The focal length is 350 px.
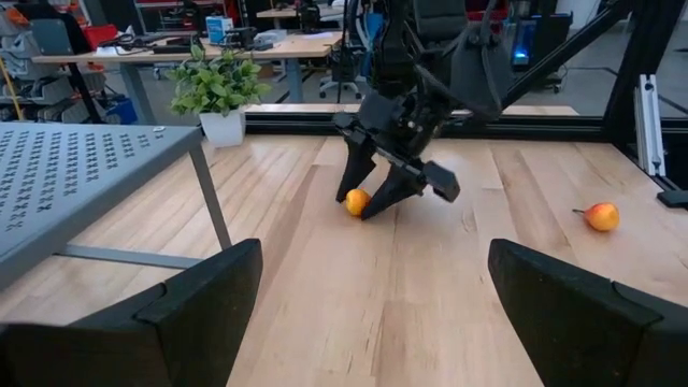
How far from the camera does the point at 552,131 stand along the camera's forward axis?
582 mm

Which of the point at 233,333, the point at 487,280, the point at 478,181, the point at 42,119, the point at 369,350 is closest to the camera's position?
the point at 233,333

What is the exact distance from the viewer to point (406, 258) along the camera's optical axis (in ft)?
1.19

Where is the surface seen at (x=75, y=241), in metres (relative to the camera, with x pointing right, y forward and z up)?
(-0.328, 0.417, -0.054)

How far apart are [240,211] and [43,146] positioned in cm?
22.0

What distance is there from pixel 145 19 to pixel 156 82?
4.135 ft

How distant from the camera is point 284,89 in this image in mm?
3488

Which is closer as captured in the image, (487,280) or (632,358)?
(632,358)

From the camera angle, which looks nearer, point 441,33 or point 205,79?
point 441,33

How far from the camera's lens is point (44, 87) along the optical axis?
2365mm

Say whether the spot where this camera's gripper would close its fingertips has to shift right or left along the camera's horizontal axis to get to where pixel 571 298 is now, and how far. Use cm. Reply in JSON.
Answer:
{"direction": "right", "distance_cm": 3.8}

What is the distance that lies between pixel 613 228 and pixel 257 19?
4.65m

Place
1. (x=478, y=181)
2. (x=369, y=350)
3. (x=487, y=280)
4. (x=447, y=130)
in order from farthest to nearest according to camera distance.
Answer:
(x=447, y=130) → (x=478, y=181) → (x=487, y=280) → (x=369, y=350)

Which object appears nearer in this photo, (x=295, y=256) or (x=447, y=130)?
(x=295, y=256)

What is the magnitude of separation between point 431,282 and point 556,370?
258 millimetres

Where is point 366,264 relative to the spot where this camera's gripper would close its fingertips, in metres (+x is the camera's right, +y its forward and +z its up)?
(0.009, 0.247, -0.050)

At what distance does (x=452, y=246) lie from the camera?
1.228 feet

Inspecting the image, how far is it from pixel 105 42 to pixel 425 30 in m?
2.57

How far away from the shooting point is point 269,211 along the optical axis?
1.475 feet

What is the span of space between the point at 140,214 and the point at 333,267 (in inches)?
11.20

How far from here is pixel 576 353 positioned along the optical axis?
0.07m

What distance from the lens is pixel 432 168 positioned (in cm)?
36.8

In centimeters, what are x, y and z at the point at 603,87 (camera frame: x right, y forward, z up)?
(253.1, 339.4, 107.9)

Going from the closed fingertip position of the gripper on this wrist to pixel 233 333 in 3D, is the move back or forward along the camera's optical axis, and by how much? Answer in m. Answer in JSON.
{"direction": "back", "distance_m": 0.022}

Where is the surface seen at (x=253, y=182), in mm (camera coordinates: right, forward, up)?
(-139, 516, 22)

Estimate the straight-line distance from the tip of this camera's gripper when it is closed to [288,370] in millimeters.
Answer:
199

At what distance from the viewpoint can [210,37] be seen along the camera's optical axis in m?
2.13
